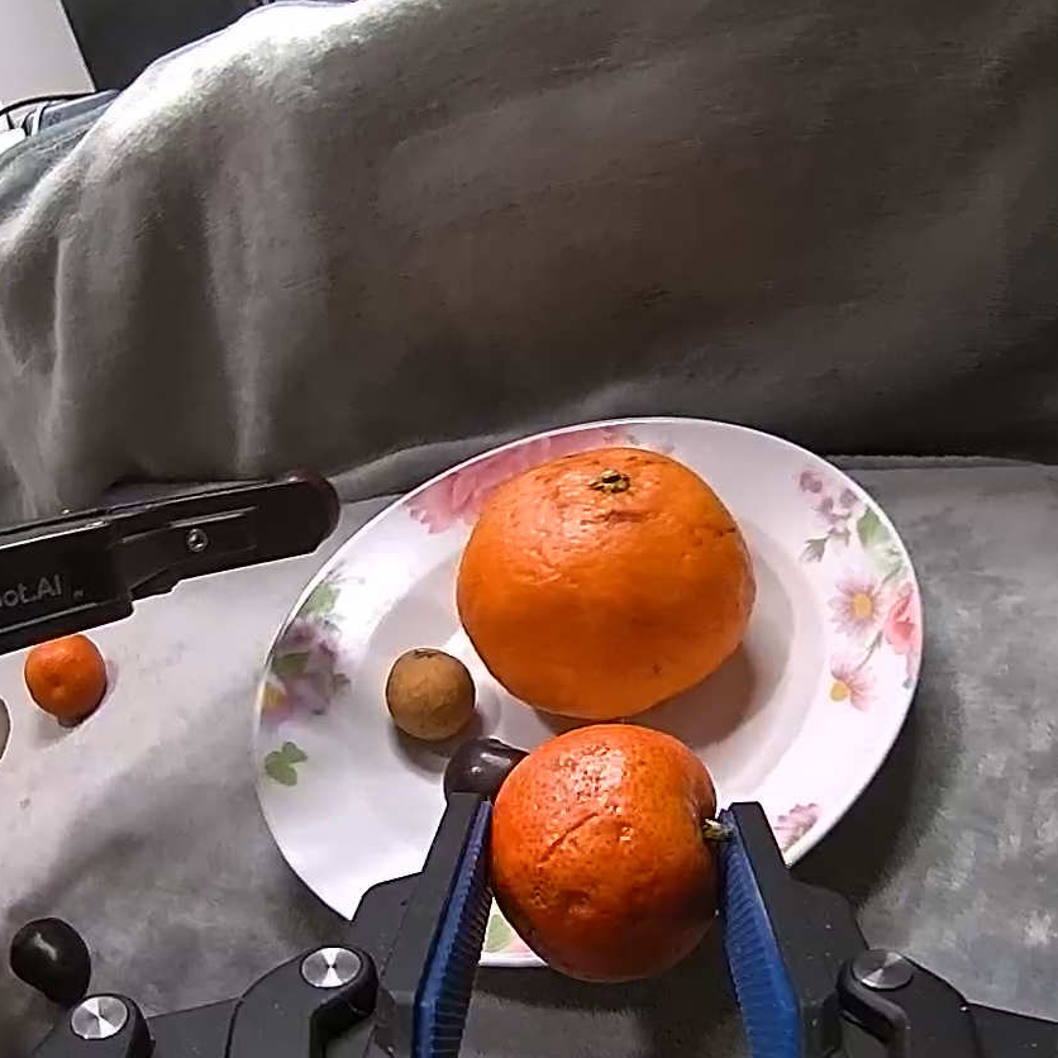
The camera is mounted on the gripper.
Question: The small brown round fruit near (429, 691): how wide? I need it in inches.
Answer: approx. 0.9 in

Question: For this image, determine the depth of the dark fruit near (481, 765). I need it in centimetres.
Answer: approx. 18.3 cm

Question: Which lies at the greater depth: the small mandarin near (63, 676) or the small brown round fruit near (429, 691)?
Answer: the small mandarin

